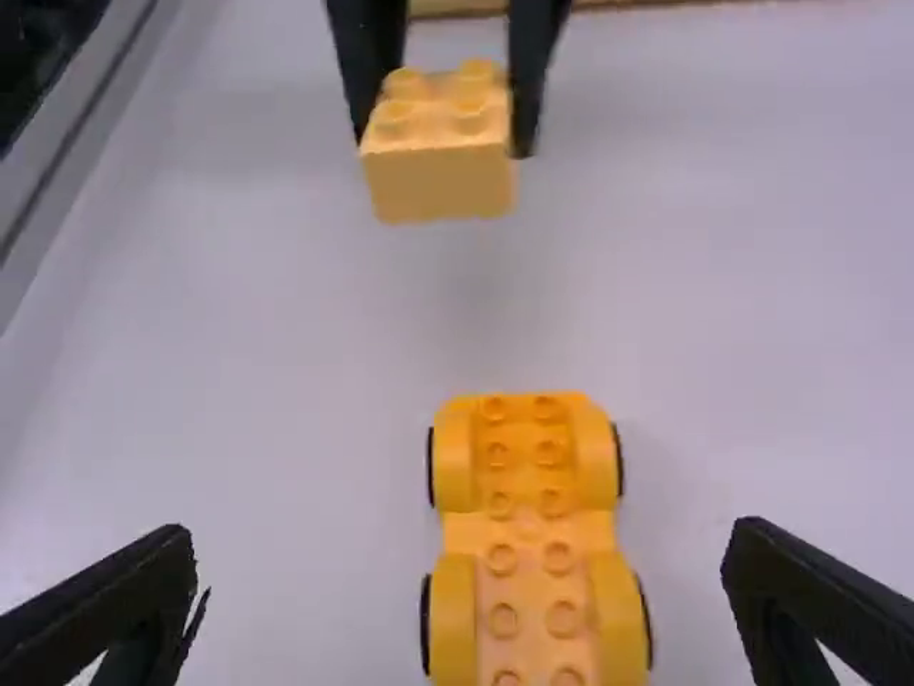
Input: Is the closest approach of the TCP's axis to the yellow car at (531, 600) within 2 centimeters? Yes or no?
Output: No
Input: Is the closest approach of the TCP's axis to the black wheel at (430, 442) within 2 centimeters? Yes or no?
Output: No
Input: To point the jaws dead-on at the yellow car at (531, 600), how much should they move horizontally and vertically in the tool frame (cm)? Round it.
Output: It's 2 centimeters right and 5 centimeters down.
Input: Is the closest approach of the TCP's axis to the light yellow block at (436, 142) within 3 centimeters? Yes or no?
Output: No
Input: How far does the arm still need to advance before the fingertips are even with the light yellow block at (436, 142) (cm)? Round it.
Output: It's 5 centimeters.
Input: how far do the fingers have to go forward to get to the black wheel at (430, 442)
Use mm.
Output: Approximately 77 millimeters.
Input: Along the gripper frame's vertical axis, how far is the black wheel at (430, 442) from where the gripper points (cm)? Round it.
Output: Move the gripper 3 centimeters down.
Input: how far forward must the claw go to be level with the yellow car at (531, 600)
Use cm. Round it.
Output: Approx. 3 centimeters.
